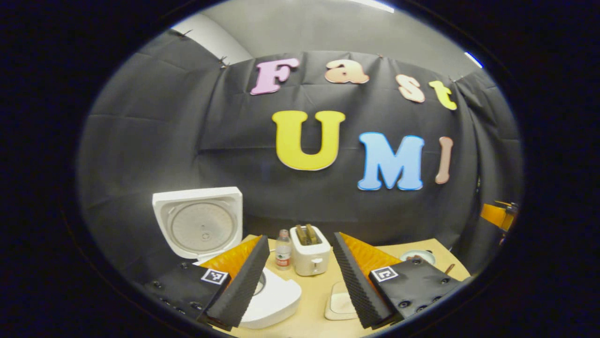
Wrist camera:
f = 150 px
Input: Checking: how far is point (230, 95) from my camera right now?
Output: 79.1 centimeters
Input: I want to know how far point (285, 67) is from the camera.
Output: 72.6 centimeters
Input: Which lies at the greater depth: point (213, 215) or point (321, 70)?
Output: point (321, 70)
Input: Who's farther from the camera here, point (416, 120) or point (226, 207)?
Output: point (416, 120)
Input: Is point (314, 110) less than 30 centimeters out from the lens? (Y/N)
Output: N
